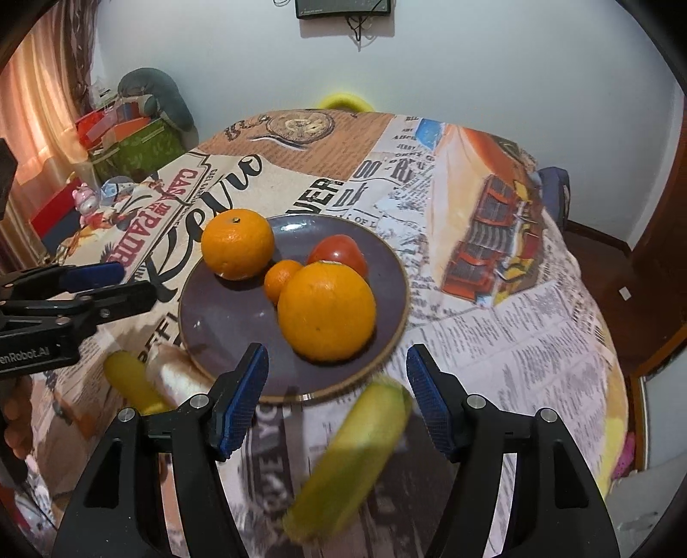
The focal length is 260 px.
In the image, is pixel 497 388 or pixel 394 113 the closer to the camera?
pixel 497 388

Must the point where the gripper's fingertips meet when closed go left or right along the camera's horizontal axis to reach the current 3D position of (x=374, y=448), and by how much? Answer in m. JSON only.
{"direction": "right", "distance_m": 0.020}

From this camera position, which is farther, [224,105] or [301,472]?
[224,105]

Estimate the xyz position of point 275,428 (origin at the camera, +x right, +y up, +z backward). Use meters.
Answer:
(-0.040, -0.096, -0.156)

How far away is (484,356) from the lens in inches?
7.04

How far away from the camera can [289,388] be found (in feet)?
0.534

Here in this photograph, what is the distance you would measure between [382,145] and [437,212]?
19.6cm

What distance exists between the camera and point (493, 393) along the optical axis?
16.1cm

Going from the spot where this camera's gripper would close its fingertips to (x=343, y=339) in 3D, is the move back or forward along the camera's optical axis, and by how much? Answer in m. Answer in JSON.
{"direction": "forward", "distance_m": 0.028}

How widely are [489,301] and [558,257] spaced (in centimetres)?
15.1

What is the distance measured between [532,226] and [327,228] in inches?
10.73

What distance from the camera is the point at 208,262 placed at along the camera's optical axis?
21.4 cm

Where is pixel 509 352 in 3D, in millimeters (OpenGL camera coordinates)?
(140, -55, -176)

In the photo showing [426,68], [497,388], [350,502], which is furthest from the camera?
[426,68]

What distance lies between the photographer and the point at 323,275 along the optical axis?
0.523 ft

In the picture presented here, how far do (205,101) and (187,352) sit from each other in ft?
4.983

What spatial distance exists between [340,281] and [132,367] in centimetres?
17.8

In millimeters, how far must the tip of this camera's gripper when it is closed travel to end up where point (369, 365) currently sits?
47

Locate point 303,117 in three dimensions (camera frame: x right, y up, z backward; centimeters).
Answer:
(-6.8, 34.7, -47.2)

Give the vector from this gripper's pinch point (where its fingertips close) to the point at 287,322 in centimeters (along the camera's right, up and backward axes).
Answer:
(-3.1, 1.3, -3.2)

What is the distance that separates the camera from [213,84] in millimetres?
999

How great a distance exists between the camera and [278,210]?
0.319 m

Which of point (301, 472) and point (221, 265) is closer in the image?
point (301, 472)

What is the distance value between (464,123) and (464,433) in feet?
4.375

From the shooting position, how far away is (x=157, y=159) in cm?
111.9

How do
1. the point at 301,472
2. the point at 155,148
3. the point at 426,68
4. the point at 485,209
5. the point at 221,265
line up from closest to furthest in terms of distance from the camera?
1. the point at 301,472
2. the point at 221,265
3. the point at 485,209
4. the point at 426,68
5. the point at 155,148

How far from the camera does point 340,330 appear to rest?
15.5 cm
